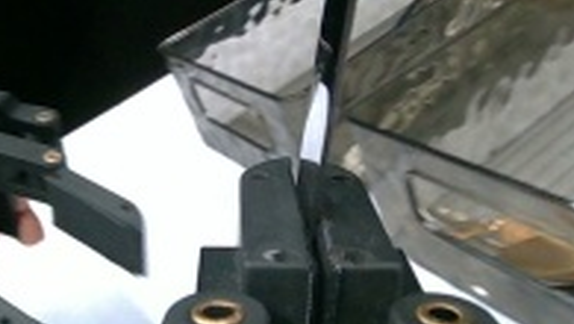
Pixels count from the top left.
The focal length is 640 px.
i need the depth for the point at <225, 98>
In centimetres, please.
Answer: 36.4
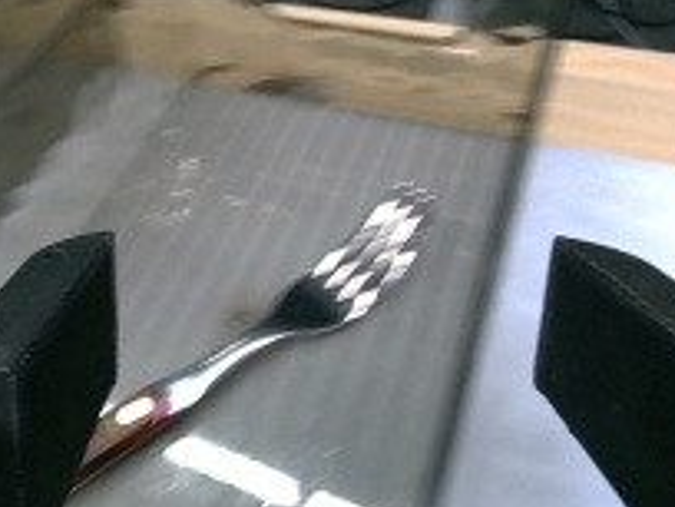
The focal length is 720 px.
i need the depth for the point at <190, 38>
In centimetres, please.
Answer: 31.0
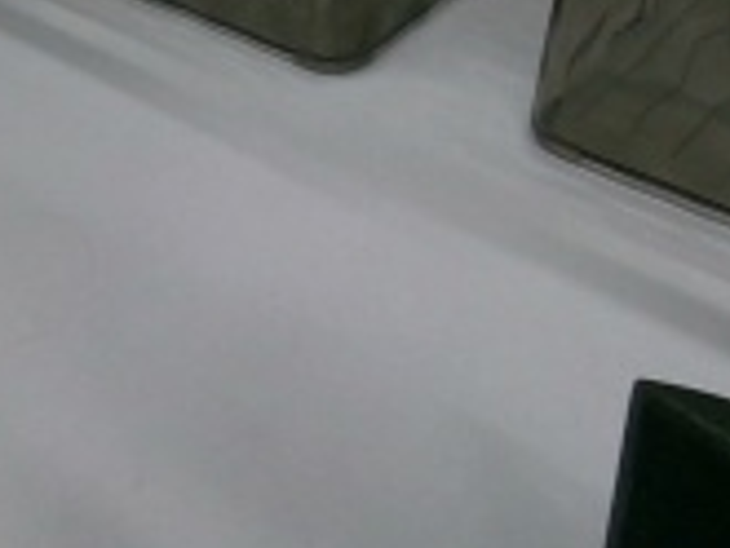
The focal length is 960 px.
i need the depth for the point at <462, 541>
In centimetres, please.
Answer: 14.5
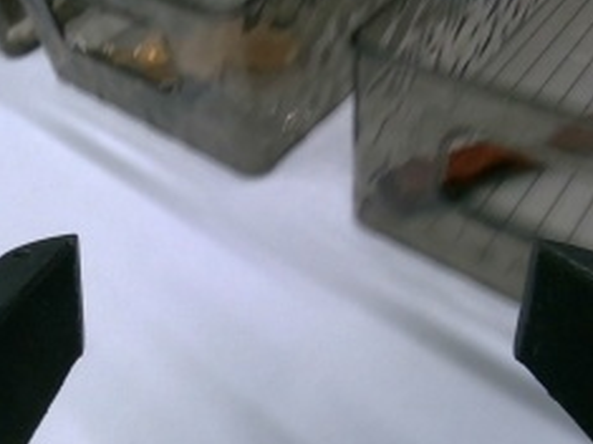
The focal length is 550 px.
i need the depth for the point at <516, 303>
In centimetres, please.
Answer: 18.5
